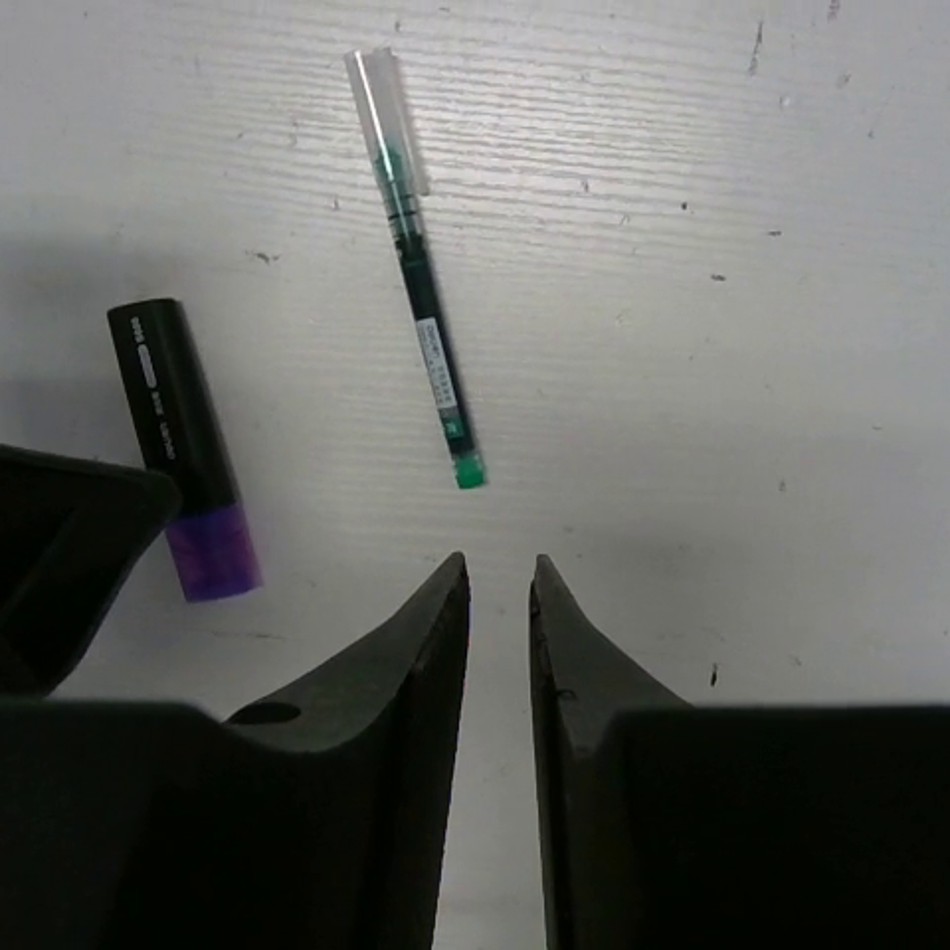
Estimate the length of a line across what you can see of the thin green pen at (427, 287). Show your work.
Actual size ~ 14.2 cm
Opposite edges: (369, 52), (478, 488)
Size in pixels = sqrt((478 - 369)**2 + (488 - 52)**2) = 449 px
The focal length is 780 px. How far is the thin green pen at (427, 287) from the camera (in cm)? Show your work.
Distance = focal length * actual size / size in pixels = 780 * 14.2 / 449 = 24.7 cm
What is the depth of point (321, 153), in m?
0.25
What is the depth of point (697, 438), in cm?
26.4
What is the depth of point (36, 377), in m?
0.27
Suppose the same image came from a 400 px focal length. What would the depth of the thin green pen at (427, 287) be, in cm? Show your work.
Distance = focal length * actual size / size in pixels = 400 * 14.2 / 449 = 12.7 cm
